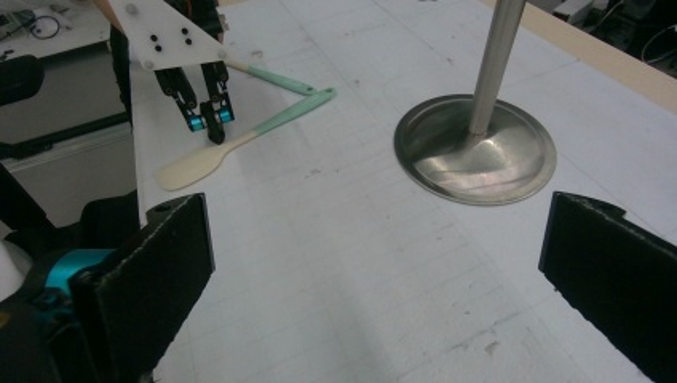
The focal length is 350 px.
distance from camera to point (114, 187) (cm)	118
distance from camera to point (200, 342) (cm)	24
distance from camera to point (457, 315) (cm)	23
distance from camera to point (519, 217) (cm)	28
distance from camera to point (77, 176) (cm)	123
distance from camera to point (235, 123) (cm)	38
point (446, 193) camera range (cm)	29
